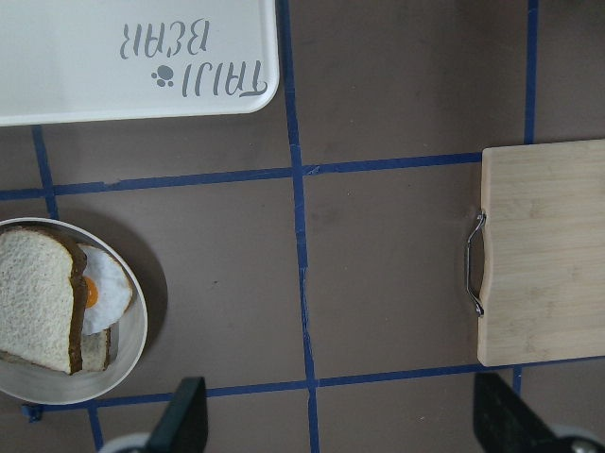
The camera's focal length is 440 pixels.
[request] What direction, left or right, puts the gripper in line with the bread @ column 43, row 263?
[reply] Left
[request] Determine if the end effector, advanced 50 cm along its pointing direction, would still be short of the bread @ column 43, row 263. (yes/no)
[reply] No
